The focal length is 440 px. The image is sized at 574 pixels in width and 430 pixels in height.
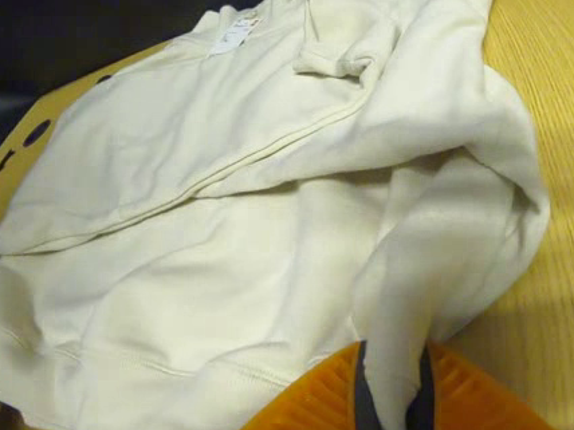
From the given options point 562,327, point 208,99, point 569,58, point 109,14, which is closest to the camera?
point 562,327

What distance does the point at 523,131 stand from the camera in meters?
0.19

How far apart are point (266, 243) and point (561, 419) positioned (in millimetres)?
170

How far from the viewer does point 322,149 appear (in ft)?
0.78

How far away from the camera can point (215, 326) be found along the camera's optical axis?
20.8 cm

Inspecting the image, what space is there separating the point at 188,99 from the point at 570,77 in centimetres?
30.2

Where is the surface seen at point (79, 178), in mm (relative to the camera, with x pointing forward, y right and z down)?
(362, -190, -31)

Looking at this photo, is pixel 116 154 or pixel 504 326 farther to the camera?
pixel 116 154

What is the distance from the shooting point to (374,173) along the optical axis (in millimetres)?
224

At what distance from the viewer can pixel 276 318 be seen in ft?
0.65

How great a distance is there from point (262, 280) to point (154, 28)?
0.46 meters

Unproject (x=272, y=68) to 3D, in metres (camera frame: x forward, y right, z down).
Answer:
(0.337, -0.015, -0.134)

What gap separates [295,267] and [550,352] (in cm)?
12.2

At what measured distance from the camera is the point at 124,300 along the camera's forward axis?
22.7 centimetres

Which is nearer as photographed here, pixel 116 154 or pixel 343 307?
pixel 343 307

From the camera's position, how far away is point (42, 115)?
0.60 m

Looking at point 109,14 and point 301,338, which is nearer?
point 301,338

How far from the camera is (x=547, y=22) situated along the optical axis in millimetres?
251

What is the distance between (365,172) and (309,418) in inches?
6.14

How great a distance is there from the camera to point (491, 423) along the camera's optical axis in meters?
0.09

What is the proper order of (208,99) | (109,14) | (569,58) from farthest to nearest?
(109,14), (208,99), (569,58)

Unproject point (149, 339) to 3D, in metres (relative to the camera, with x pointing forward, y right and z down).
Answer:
(0.212, -0.074, 0.074)

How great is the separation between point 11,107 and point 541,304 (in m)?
0.80
